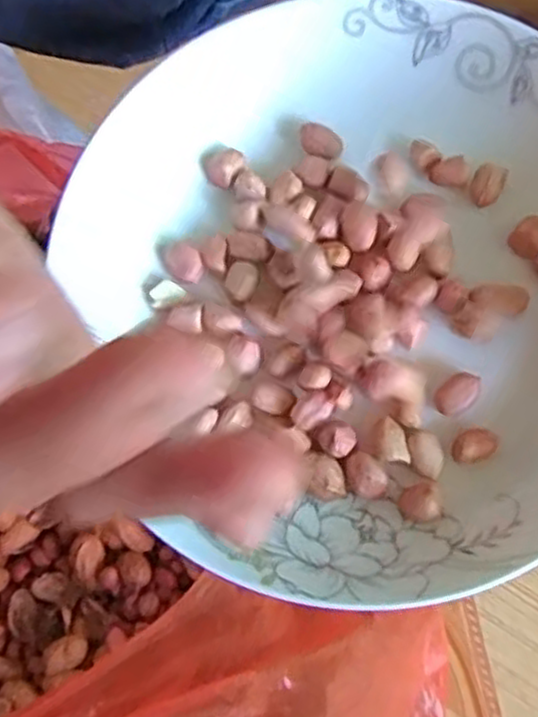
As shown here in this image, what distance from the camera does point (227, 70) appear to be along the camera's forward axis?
0.794 ft

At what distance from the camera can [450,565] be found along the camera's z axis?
0.635ft

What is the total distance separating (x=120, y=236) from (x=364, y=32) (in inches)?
4.08

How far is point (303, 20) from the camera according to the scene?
23.8 cm

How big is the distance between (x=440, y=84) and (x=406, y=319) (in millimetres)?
83

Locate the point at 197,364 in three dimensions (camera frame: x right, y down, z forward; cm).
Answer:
(-2.0, 0.1, 22.9)

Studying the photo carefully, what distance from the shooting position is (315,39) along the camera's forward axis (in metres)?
0.240

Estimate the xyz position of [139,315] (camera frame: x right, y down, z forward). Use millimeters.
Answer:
(-39, -14, 240)

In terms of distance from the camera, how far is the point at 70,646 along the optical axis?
398 mm

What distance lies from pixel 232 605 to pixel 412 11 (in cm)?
20.4

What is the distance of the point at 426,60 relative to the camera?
9.36 inches

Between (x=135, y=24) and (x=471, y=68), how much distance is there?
0.642 ft

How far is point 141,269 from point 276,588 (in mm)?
107

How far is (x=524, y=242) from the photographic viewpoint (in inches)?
8.94

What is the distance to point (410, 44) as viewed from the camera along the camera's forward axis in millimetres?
237

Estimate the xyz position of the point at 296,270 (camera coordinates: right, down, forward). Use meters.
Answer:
(0.009, -0.028, 0.231)

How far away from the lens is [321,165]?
239mm

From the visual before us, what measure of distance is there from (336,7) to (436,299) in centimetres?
10.2
